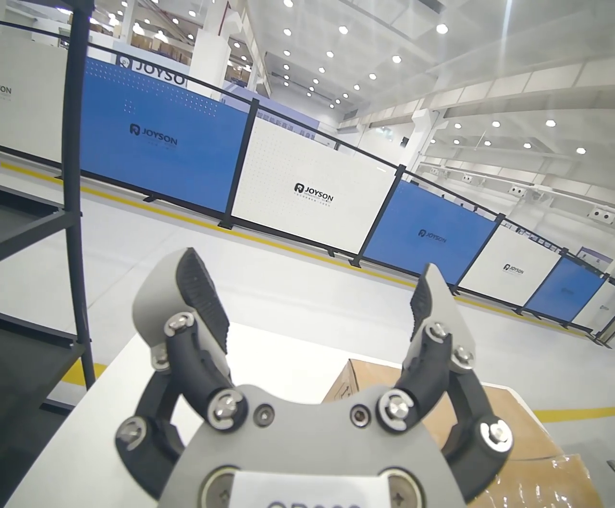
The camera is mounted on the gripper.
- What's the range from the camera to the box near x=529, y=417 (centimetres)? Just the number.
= 31.6
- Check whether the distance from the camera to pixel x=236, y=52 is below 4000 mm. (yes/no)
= No.
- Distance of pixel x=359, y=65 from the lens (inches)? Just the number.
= 275.0
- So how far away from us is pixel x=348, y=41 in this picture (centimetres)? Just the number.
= 631.2
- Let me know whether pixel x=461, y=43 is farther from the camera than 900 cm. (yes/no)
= No.
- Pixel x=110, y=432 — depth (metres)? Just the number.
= 0.267
